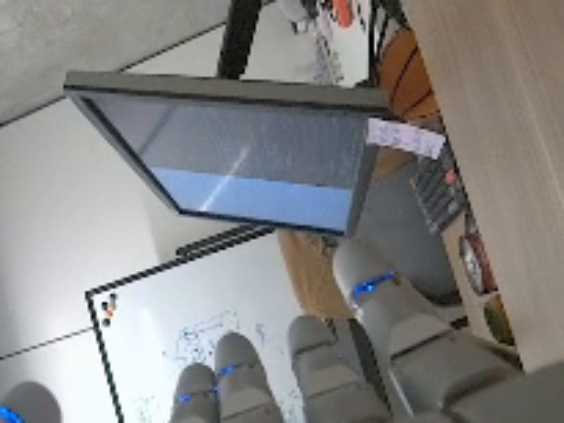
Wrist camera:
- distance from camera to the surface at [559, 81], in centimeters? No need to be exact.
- 37 centimeters.
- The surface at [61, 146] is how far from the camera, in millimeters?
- 2423 millimeters.
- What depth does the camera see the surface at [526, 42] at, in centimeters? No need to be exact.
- 40 centimeters.
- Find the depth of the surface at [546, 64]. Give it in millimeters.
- 384 millimeters.
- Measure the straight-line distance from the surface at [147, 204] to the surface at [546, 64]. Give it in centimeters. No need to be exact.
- 210 centimeters.
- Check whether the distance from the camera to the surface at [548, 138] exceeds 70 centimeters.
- No.
